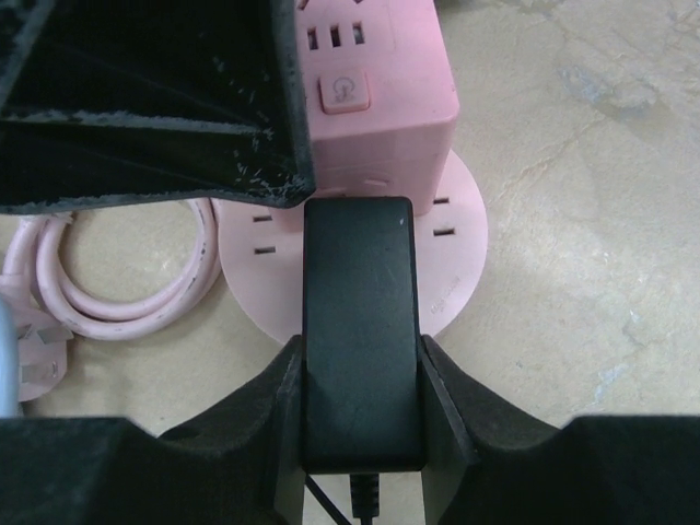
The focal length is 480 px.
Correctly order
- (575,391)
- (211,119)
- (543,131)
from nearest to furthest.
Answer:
(211,119)
(575,391)
(543,131)

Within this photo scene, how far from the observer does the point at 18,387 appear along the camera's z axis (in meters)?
0.169

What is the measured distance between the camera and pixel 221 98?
0.300ft

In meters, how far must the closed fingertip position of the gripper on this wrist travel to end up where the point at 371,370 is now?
0.033

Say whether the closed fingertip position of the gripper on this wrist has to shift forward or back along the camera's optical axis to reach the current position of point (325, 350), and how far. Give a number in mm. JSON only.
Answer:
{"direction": "back", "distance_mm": 30}

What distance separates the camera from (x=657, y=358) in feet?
0.614

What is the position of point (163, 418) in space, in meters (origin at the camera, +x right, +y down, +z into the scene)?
(-0.078, 0.065, 0.200)

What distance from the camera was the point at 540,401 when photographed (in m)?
0.188

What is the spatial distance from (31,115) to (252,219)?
0.111 meters

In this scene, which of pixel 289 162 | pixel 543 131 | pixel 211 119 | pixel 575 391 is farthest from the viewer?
pixel 543 131

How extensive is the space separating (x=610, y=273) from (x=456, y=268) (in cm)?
7.7

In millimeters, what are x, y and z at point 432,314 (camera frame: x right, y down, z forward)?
(29, 18, 165)

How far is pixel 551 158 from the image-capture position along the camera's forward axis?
20.9cm

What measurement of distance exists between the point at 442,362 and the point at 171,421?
0.438ft

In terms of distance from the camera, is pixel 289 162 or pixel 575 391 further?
pixel 575 391

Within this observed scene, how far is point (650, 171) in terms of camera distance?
8.03 inches

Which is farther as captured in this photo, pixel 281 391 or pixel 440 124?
pixel 440 124

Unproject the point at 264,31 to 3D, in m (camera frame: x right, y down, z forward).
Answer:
(-0.014, -0.037, 0.078)

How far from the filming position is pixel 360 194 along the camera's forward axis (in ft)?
0.484

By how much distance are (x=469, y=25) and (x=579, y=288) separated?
13.4 centimetres

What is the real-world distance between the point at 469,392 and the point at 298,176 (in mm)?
66

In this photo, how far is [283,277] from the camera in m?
0.174

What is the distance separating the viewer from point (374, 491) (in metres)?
0.121

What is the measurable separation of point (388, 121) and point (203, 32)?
56 mm

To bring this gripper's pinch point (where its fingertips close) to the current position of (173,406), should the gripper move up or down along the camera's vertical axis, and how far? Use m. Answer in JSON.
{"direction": "down", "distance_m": 0.032}

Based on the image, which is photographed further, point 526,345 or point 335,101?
point 526,345

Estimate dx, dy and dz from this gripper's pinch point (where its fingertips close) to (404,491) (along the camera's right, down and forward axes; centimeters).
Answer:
(1.7, 6.3, 3.8)
